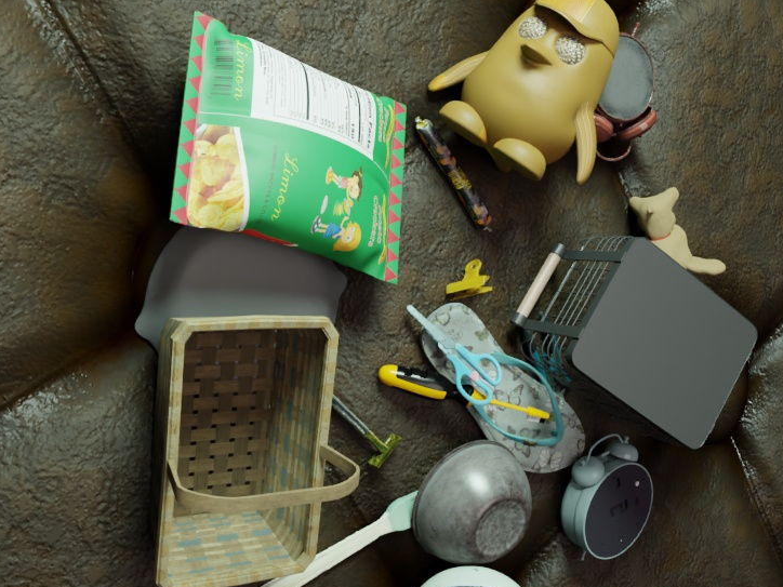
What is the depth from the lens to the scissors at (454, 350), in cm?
106.7
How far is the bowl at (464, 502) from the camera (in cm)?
108.6
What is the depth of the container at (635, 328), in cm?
113.2
